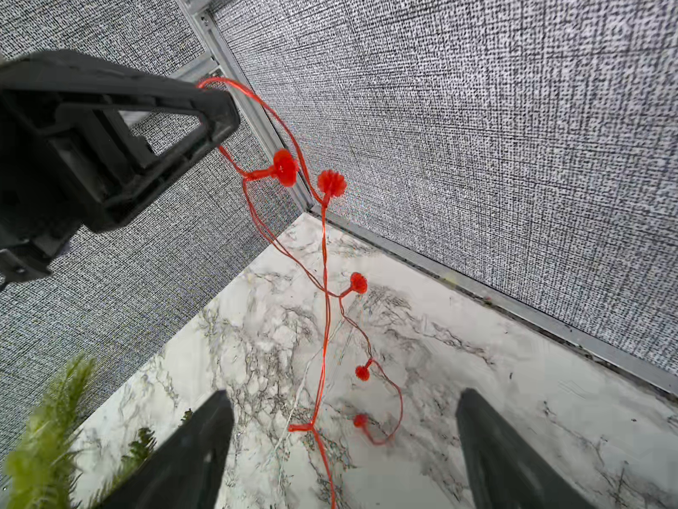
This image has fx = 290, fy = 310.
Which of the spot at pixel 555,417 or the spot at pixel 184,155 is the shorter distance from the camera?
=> spot at pixel 184,155
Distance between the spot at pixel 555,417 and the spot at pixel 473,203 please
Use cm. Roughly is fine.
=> 25
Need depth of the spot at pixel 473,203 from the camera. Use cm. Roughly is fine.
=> 36
